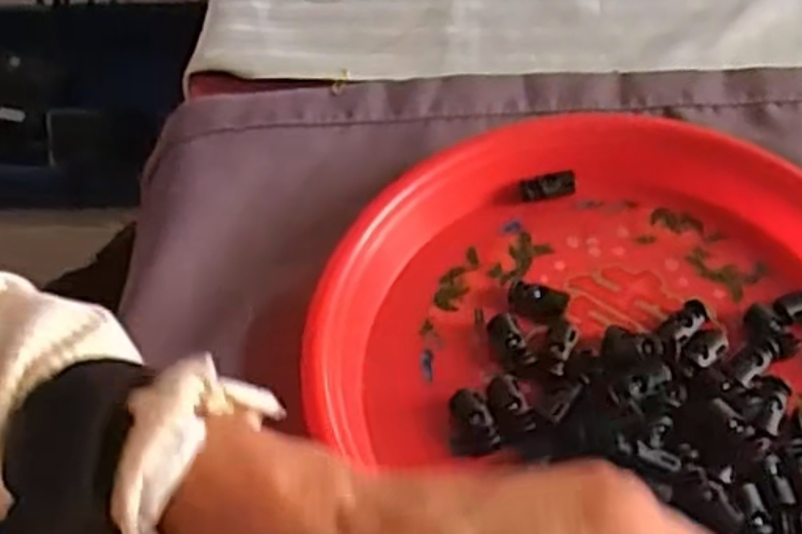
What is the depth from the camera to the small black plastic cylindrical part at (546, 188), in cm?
47.0
